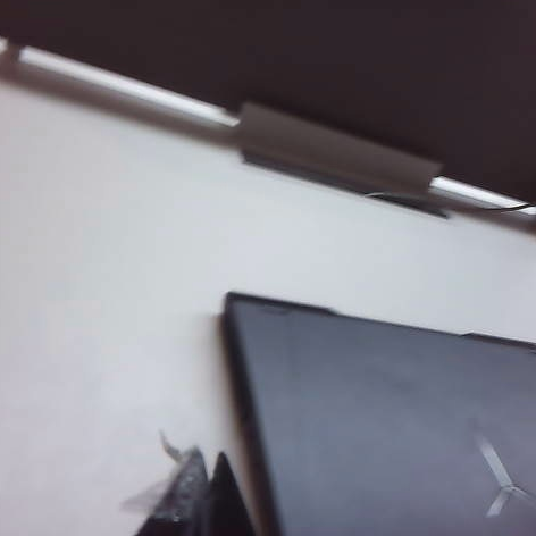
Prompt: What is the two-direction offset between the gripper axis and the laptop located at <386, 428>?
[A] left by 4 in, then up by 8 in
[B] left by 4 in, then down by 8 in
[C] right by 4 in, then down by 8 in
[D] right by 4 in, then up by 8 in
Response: [C]

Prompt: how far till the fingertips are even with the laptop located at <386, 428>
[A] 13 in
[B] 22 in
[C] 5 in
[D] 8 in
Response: [D]

